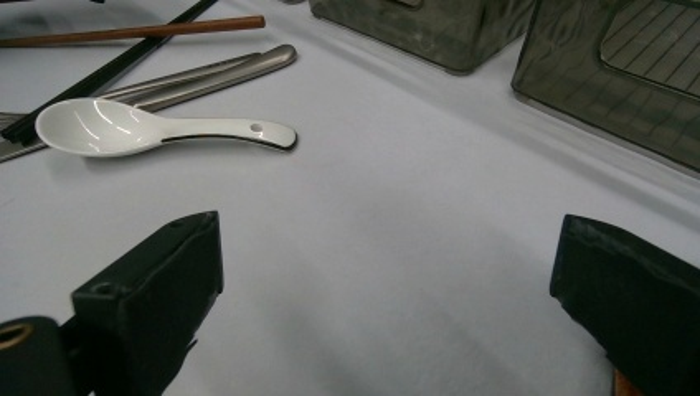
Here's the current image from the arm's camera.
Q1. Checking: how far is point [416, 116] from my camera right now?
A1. 195 mm

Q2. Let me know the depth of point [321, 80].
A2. 224 mm

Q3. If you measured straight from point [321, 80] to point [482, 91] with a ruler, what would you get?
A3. 97 mm

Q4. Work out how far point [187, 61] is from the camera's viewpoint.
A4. 254 mm

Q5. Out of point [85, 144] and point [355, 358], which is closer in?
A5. point [355, 358]

